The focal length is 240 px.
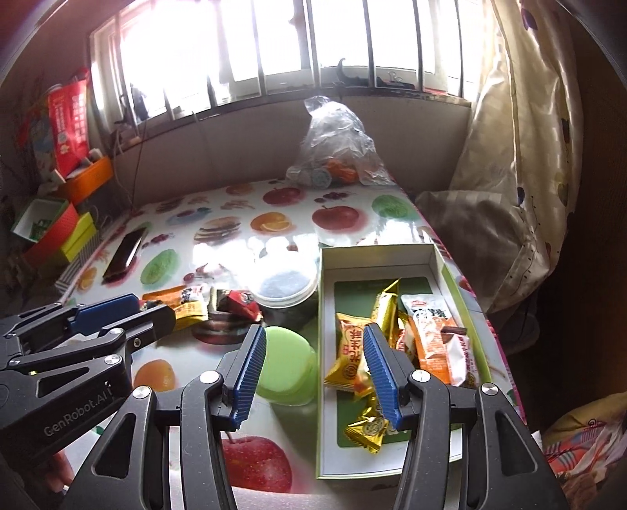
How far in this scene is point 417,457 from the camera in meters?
0.042

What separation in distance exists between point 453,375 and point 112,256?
63.9 cm

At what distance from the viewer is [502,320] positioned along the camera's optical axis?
491 mm

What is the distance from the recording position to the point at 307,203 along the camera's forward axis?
46.8cm

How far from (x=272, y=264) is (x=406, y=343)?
0.500ft

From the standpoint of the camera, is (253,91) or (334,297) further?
(253,91)

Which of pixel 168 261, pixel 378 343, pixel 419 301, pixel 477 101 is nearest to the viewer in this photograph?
pixel 378 343

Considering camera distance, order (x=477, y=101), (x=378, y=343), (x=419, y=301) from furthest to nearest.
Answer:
(x=477, y=101)
(x=419, y=301)
(x=378, y=343)

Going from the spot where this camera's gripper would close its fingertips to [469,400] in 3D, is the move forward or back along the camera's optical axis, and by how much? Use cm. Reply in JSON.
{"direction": "back", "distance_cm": 6.6}

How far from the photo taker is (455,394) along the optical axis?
0.068m

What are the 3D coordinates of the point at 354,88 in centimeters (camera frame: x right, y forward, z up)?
(10.4, 47.9, 44.8)

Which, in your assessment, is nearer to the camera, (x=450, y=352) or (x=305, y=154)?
(x=450, y=352)

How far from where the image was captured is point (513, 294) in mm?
413

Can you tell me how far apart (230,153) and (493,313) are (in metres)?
0.815

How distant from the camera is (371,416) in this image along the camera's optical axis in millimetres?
155

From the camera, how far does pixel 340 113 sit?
0.395m

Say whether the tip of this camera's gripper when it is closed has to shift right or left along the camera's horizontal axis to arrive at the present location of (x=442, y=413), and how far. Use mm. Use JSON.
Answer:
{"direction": "right", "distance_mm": 38}

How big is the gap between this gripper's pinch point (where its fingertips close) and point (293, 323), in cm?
11.4

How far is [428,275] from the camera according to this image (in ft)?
0.936

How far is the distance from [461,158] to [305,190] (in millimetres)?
453

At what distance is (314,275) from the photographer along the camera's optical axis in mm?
228

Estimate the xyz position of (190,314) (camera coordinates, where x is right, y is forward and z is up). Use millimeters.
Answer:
(-146, 258, -56)

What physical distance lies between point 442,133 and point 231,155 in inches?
23.43

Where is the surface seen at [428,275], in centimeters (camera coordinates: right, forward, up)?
(15.0, 28.5, -1.0)

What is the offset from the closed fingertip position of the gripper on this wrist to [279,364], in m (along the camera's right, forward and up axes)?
(-0.024, 0.031, -0.033)

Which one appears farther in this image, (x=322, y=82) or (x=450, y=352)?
(x=322, y=82)

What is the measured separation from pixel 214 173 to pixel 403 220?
20.41 inches
